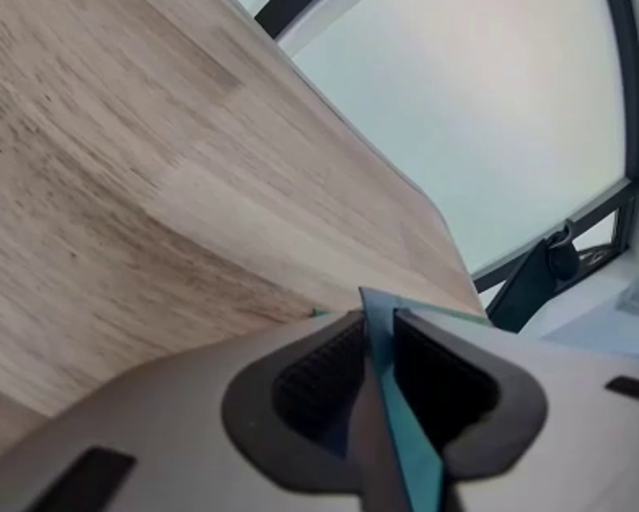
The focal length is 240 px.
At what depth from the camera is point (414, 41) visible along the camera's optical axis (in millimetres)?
487

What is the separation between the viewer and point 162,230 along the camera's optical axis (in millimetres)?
100

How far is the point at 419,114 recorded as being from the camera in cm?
66.2

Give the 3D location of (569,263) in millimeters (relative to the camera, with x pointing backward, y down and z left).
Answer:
(-655, 89, -928)

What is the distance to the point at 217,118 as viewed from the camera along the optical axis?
0.147 m

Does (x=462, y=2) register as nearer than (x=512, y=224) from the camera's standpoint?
Yes

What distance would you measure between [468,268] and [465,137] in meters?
0.875

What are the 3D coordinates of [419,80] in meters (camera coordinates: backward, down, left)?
(-0.575, -0.527, -0.291)

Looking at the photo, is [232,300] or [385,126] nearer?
[232,300]

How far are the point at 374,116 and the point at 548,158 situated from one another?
2.603ft

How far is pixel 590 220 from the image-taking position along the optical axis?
33.12 inches

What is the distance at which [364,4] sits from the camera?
43.2cm

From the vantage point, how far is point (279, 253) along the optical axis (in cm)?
14.3

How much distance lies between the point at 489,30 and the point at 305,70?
1.929 ft

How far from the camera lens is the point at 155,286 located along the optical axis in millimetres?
90

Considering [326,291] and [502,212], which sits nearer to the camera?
[326,291]

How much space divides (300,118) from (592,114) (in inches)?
47.31

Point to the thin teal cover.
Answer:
(403, 437)
